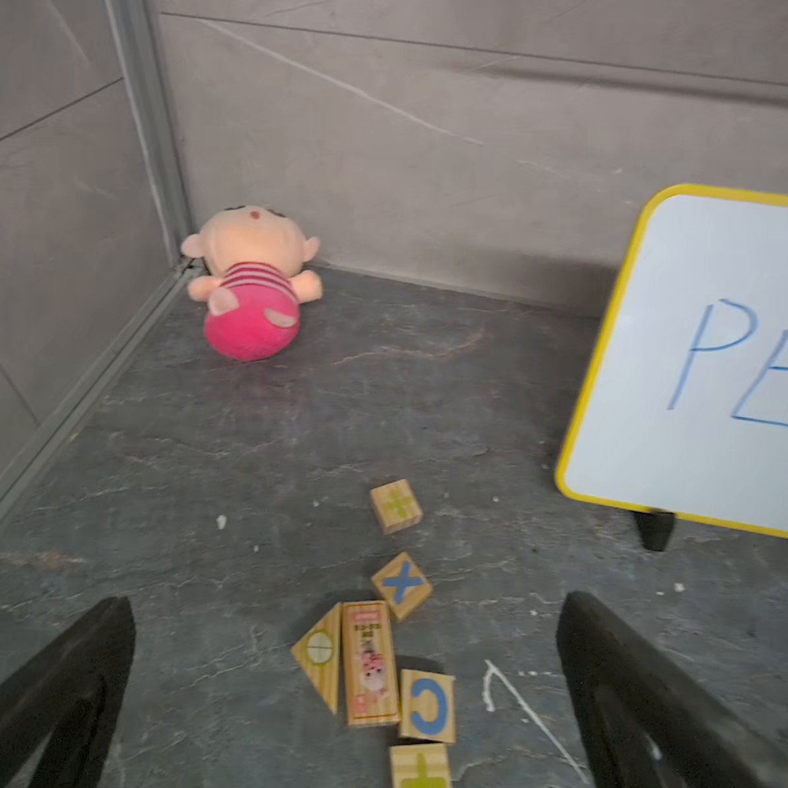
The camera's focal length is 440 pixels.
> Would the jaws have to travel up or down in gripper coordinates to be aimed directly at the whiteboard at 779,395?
Shift down.
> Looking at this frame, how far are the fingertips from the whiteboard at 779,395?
My estimate: 34.7cm.
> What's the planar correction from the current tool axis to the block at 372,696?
It's 1.4cm to the right and 17.7cm down in the gripper's frame.
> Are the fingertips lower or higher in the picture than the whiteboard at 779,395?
In the picture, the fingertips appear lower than the whiteboard at 779,395.
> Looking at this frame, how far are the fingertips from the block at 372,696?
My estimate: 19.7cm.
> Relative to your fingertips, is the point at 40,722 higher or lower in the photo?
The point at 40,722 is lower in the photo.
